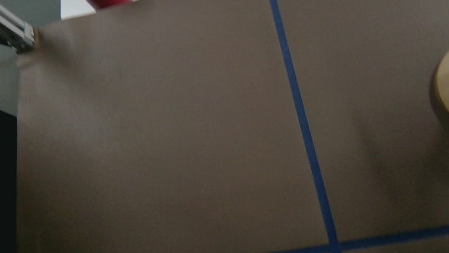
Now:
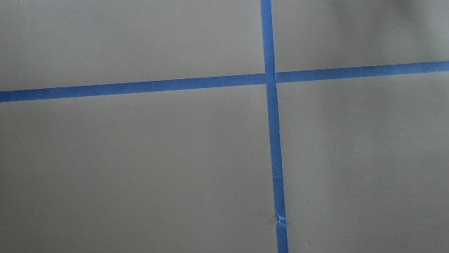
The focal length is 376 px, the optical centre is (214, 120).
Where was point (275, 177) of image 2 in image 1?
out of view
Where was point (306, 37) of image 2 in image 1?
[361, 209]
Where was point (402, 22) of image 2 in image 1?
[447, 186]
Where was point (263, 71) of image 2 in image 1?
[328, 242]
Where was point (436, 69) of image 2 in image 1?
out of view
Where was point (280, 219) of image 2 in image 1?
out of view
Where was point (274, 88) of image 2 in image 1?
out of view
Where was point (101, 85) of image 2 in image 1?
out of view
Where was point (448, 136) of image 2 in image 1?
out of view
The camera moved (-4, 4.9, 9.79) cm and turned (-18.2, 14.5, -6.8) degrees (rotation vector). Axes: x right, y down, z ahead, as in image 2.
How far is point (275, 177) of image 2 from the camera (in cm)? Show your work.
In image 1: out of view, so can't triangulate
Depth by eye: about 35.3 cm
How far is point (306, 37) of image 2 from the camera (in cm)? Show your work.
In image 1: (361, 209)
Lens distortion: small
Without the rotation = (361, 209) rotated by (18.2, -14.5, 6.8) degrees = (253, 96)
Shift in y = 96 - 37 = 59 px
Pixels from centre = 96 - 120 = -24 px
Depth = (focal length * move down - pixels from centre * move ahead) / shift = (376 * 4.9 - (-24) * 9.79) / 59 = (1842.4 - (-234.96)) / 59 = 2077.36 / 59 = 35.2 cm
